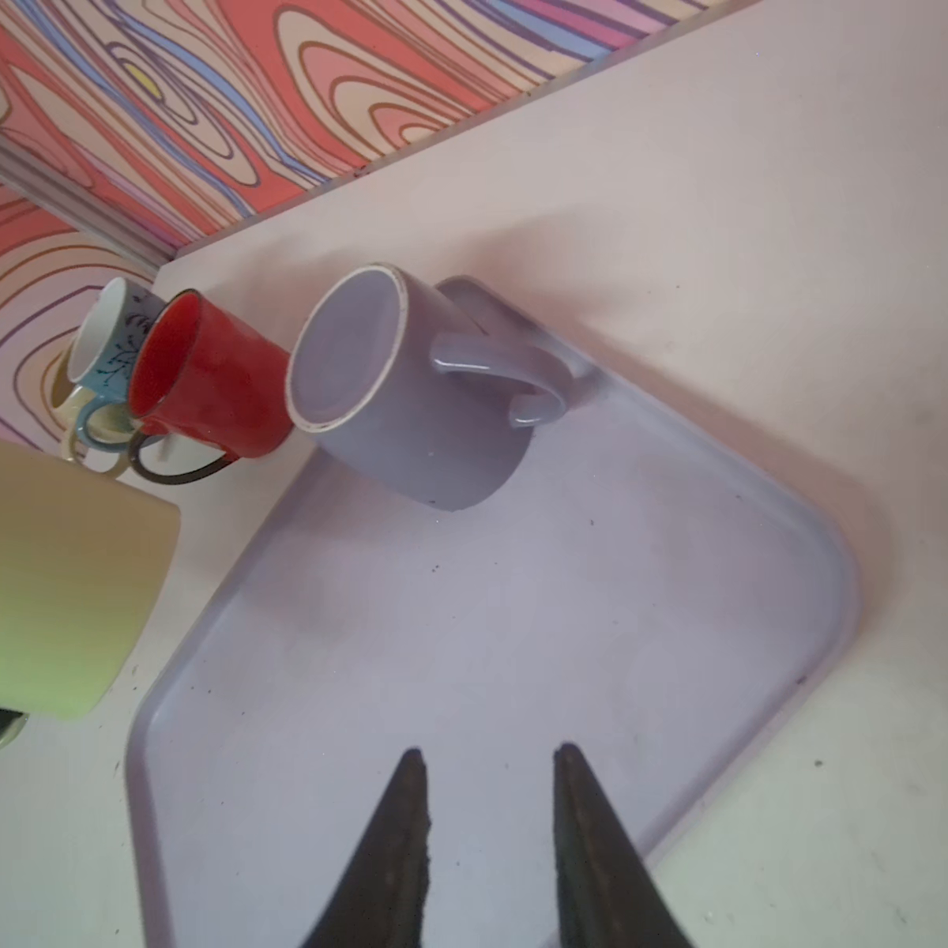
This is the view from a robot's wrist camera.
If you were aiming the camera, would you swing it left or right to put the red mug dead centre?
left
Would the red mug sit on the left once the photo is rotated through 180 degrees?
no
